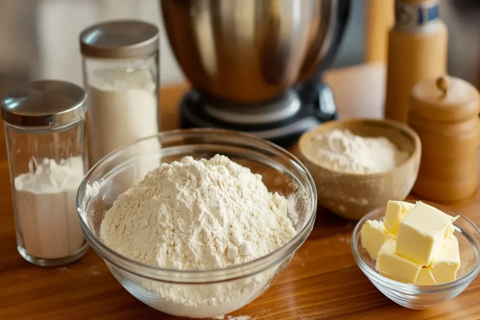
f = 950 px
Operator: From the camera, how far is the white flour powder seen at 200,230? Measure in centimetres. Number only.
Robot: 86.4
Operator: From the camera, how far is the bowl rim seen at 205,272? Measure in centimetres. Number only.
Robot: 82.2
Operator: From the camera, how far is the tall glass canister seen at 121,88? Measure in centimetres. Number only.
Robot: 102.7
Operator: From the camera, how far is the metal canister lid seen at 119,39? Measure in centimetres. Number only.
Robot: 102.4
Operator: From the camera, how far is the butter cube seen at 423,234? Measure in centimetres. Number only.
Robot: 87.1
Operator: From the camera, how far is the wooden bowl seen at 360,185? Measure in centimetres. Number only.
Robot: 98.8
